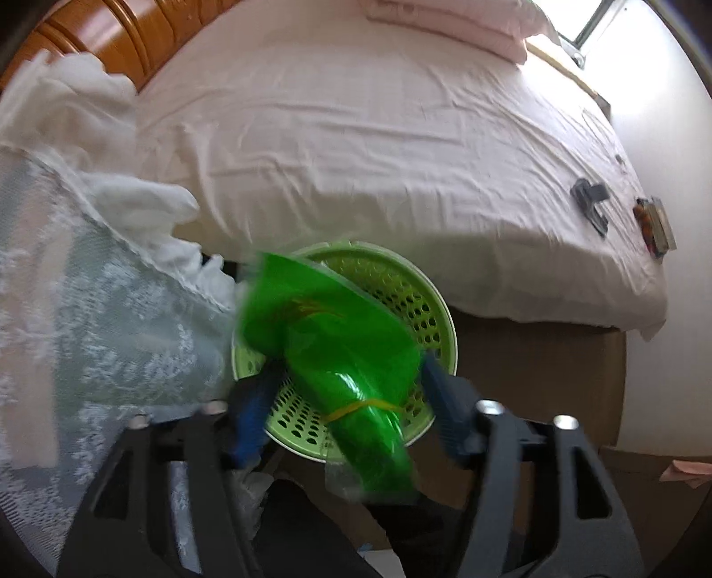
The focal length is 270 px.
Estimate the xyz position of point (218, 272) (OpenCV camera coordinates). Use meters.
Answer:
(-0.158, -0.020, 0.298)

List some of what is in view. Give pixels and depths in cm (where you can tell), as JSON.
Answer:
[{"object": "yellow rubber band", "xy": [380, 403]}, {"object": "shiny green plastic wrapper", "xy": [337, 351], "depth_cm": 9.7}, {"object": "white lace cloth", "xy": [88, 328]}, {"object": "light green basket", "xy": [427, 306], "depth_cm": 34.8}]

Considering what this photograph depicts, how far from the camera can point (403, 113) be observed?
45.0 centimetres

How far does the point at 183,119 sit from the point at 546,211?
735 millimetres

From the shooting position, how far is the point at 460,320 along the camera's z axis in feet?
2.719

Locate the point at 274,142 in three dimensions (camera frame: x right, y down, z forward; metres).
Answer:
(-0.127, -0.243, 0.394)

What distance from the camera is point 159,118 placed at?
38.8cm

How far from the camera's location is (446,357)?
31.7 cm

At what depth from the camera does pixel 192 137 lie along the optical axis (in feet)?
1.248

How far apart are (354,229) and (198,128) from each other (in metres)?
0.360

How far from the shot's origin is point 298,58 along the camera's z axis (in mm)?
475

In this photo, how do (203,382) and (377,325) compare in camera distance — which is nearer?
(377,325)

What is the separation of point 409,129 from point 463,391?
489mm

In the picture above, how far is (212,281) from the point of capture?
0.273 meters

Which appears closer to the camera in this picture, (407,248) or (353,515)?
(407,248)

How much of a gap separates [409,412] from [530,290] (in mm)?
361

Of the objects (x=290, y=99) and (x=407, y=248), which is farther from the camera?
(x=290, y=99)

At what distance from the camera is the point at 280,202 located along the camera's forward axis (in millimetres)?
377
